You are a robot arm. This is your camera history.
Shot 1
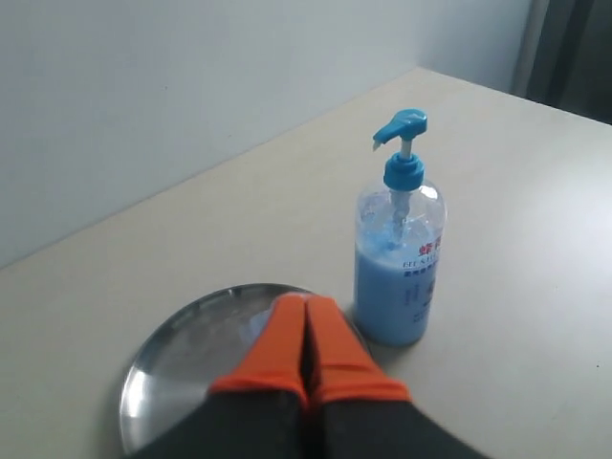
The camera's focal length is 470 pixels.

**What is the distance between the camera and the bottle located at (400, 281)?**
I'd say 45.5 cm.

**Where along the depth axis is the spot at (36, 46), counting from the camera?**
About 55.2 cm.

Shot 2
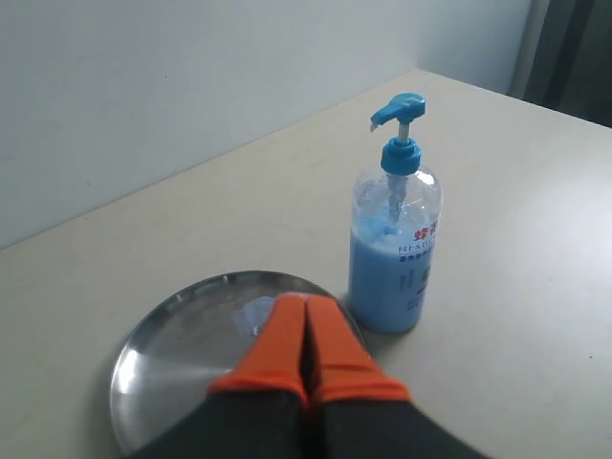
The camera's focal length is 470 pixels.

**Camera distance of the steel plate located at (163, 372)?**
47.8 cm from the camera.

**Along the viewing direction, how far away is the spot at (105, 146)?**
About 67.5 cm.

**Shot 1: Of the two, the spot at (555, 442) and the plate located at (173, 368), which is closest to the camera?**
The closer one is the spot at (555, 442).

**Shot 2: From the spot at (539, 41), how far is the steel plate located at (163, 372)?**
It's about 140.7 cm.

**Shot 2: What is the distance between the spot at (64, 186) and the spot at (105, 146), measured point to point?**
Approximately 7.8 cm.

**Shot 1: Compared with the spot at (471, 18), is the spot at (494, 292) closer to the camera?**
yes

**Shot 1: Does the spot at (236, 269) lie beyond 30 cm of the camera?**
yes

